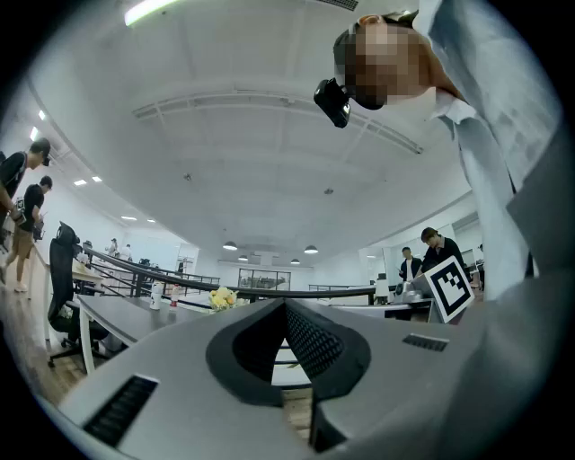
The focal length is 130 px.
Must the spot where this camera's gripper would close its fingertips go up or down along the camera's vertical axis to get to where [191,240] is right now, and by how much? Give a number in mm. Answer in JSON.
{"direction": "down", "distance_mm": 304}

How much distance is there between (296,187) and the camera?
3.715 m

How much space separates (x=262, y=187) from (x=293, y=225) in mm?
2459

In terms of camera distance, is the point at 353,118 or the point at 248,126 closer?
the point at 353,118

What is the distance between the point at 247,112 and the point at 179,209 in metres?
3.344

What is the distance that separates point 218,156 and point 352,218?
4342mm

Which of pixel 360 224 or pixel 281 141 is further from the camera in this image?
pixel 360 224

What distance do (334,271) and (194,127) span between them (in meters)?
6.624

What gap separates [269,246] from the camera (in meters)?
6.610

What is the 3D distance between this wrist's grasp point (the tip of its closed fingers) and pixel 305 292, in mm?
1432

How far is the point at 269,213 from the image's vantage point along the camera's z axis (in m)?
4.984

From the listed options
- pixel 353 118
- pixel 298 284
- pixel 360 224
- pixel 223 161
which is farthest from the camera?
pixel 298 284

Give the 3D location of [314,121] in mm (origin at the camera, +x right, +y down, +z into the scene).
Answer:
(465, -1952, 2016)

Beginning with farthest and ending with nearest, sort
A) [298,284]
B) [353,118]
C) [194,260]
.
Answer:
[298,284], [194,260], [353,118]

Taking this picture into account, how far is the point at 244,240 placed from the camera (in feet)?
22.485

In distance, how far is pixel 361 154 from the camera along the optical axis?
2.542 metres

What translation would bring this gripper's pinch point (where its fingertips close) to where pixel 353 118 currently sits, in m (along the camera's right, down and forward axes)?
(1.041, -1.885, 1.590)

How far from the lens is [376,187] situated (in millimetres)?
3414

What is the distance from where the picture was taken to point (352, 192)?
12.358 feet

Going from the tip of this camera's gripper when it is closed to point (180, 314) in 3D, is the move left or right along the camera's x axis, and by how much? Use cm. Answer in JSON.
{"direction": "left", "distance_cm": 87.6}

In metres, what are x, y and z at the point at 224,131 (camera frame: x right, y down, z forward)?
(-1.286, -1.975, 2.190)

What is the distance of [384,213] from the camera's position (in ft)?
10.484

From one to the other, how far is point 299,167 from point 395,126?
2.162 meters

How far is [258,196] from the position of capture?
412.6 centimetres

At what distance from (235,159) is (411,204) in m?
4.257

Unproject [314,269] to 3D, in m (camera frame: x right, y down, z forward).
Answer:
(1.399, 2.070, 7.055)
